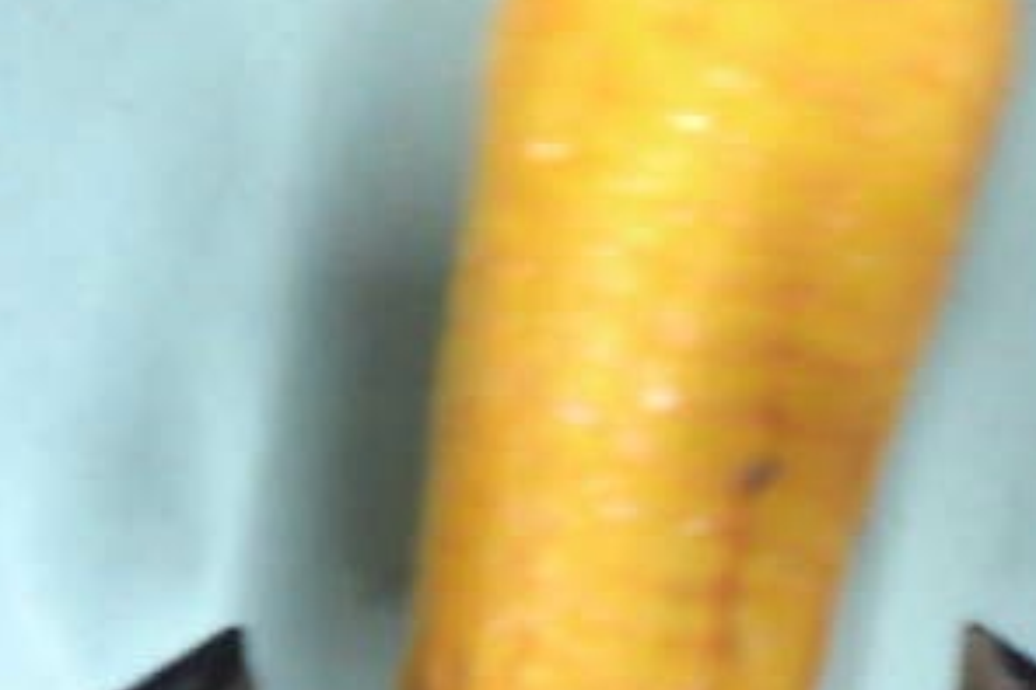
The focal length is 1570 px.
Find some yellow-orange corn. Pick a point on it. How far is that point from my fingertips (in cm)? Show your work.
Where the fingertips would meet: pixel (607, 667), depth ≈ 13.4 cm
Yellow-orange corn: pixel (747, 68), depth ≈ 11.1 cm
Ahead = object depth - fingertip depth = 11.1 - 13.4 = -2.3 cm
Right of the fingertips ≈ 1.0 cm
Down from the fingertips ≈ -4.7 cm
Total distance = √(ahead² + right² + down²) = √((-2.3)² + 1.0² + (-4.7)²) = 5.3 cm
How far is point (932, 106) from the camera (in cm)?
11.1
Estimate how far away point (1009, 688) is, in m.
0.12
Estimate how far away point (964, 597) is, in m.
0.15
